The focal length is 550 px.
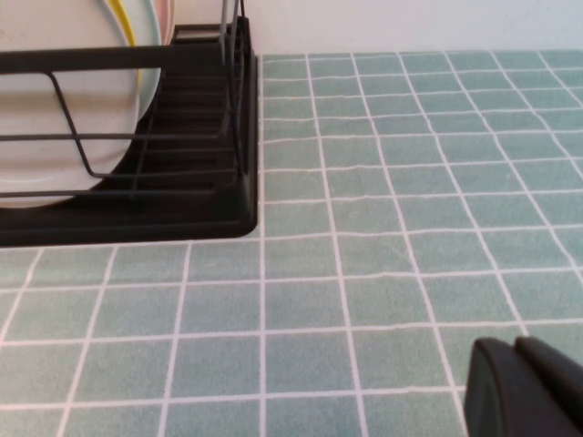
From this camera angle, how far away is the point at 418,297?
0.322m

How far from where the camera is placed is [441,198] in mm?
387

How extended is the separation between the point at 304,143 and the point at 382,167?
2.63 inches

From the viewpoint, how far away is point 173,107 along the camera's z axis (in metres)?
0.464

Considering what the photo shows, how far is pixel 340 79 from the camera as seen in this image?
523 mm

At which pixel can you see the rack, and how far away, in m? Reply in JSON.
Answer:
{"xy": [210, 209], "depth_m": 0.358}

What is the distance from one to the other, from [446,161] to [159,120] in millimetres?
230

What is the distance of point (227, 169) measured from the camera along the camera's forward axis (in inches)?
14.98

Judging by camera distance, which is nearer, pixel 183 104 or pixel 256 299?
pixel 256 299

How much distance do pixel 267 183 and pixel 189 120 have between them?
0.317 feet

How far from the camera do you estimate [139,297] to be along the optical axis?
1.067 ft

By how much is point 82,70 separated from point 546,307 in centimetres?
28.8

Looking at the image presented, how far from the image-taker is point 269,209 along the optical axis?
38.1 cm

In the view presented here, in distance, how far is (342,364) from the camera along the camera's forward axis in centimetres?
28.9

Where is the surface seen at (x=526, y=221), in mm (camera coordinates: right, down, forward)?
(161, -2, 369)

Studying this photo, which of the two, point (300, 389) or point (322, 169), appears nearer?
point (300, 389)

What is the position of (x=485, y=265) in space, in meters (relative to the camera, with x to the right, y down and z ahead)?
(0.124, 0.025, 0.340)

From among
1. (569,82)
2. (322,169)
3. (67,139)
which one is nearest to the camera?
(67,139)
